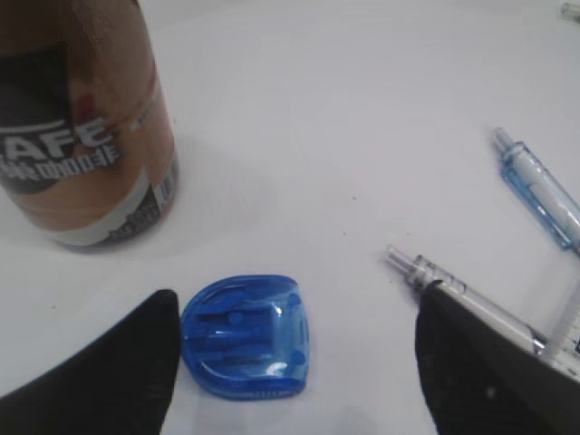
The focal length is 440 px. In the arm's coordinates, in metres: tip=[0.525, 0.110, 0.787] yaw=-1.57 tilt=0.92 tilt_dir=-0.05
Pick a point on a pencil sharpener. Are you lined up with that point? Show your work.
Pencil sharpener: at (245, 335)
Spot straight below the gripper: (292, 340)
Offset right in the image ≈ -0.015 m
Offset up in the image ≈ 0.001 m
Image right, in the arm's axes = (cos(yaw), sin(yaw)) = (cos(-1.57), sin(-1.57)) = (0.001, -1.000)
Image up, in the arm's axes = (-sin(yaw), cos(yaw)) = (1.000, 0.001)
Move = offset right × image right + offset up × image up = -0.015 × (0.001, -1.000) + 0.001 × (1.000, 0.001) = (0.001, 0.015) m
Target = tip + move = (0.525, 0.110) + (0.001, 0.015) = (0.526, 0.125) m
Length of the move = √(0.001² + 0.015²) = 0.015 m
Lined up (within 0.02 m)? 0.015 < 0.02, so yes
